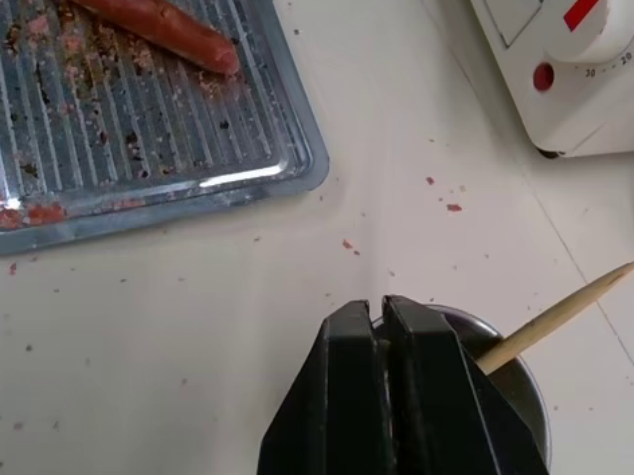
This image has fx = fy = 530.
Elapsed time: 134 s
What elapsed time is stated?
134 s
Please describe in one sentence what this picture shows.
A dark gripper is positioned over a metal bowl holding a wooden stick on a crumb-strewn white surface, with a grooved metal tray bearing a reddish sausage and part of a white appliance nearby.
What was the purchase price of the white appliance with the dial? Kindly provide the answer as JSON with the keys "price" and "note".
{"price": null, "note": "The price cannot be determined from the photo."}
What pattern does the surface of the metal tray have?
Parallel raised ridges
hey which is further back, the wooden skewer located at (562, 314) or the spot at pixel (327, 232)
the spot at pixel (327, 232)
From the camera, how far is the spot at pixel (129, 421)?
195 millimeters
